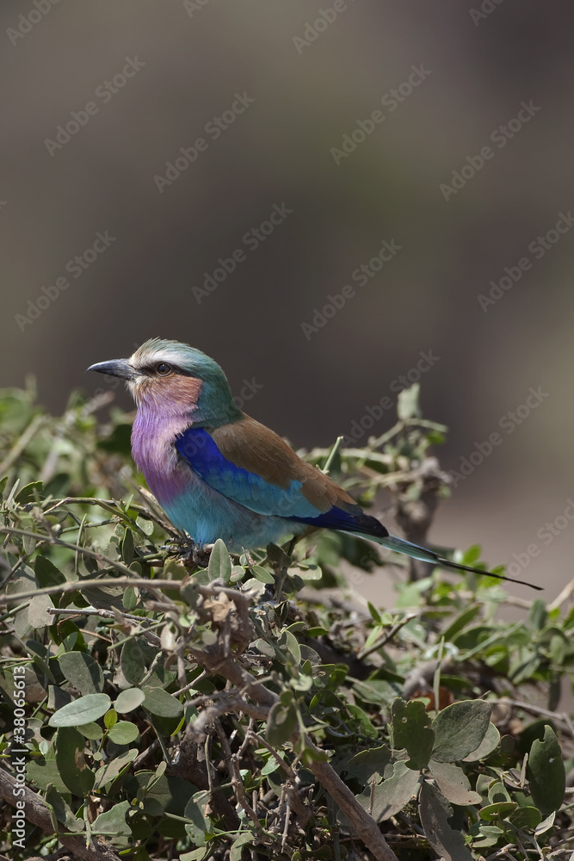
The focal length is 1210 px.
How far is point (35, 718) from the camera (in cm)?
58.7
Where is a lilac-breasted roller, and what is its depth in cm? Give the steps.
Position in the image: (229, 459)
Edge pixels: (91, 366), (484, 572)
Span in pixels = sqrt((484 - 91)^2 + (572 - 366)^2) = 444 px
True span: about 28.0 cm
Depth = focal length * true span / span in pixels = 1210 * 28.0 / 444 = 76.3 cm
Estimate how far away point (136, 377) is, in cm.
81.8
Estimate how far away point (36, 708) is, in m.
0.592
